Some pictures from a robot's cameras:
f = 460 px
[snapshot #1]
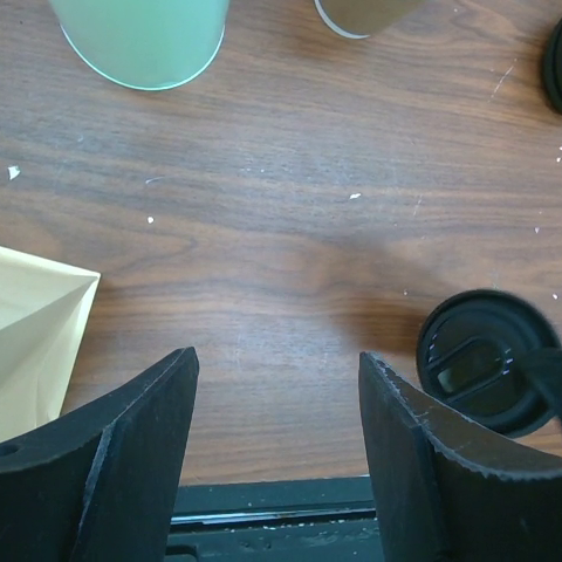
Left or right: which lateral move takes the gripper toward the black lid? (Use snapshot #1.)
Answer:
right
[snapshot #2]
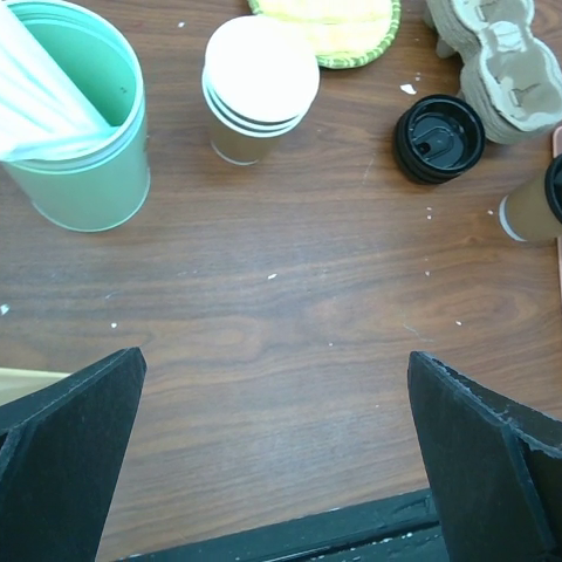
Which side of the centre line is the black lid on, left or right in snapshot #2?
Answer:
right
